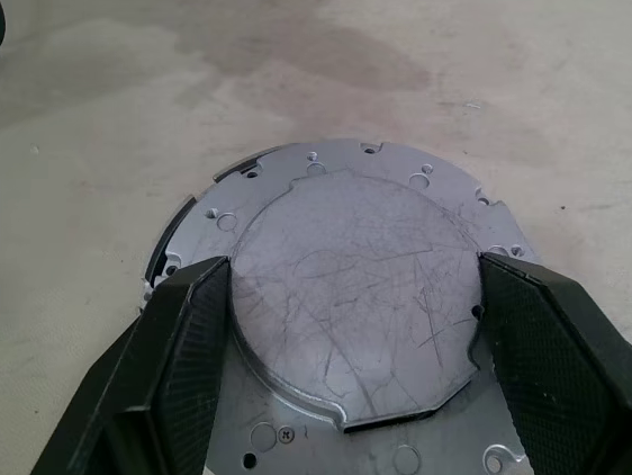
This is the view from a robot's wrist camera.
**Question:** Need the closer of the point at x=55, y=42 and the motor housing at x=346, y=302 to the camera.
a) the point at x=55, y=42 b) the motor housing at x=346, y=302
**Answer:** b) the motor housing at x=346, y=302

**Question:** Could you estimate how far the point at x=307, y=50 is from the camera?
a) 41.7 cm b) 20.6 cm c) 170.4 cm d) 84.3 cm
**Answer:** b) 20.6 cm

**Question:** Ranking the point at x=334, y=173 and the point at x=128, y=375 by distance from the camera, which comes out farther?
a) the point at x=128, y=375 b) the point at x=334, y=173
**Answer:** b) the point at x=334, y=173

**Question:** Camera distance of the point at x=523, y=356?
a) 4.1 cm b) 7.8 cm
**Answer:** b) 7.8 cm

**Question:** What's the depth of the point at x=272, y=280 in this frame?
a) 9.8 cm b) 5.4 cm c) 2.9 cm
**Answer:** a) 9.8 cm

**Question:** Find the depth of the point at x=407, y=199.
a) 23.1 cm b) 10.9 cm c) 5.1 cm
**Answer:** b) 10.9 cm

**Question:** Quick check: how far is the point at x=128, y=375 from the motor housing at x=346, y=302?
a) 4.7 cm b) 7.6 cm
**Answer:** a) 4.7 cm

**Question:** How far is the point at x=307, y=50 away from the point at x=523, y=356?
a) 17.3 cm b) 9.4 cm
**Answer:** a) 17.3 cm

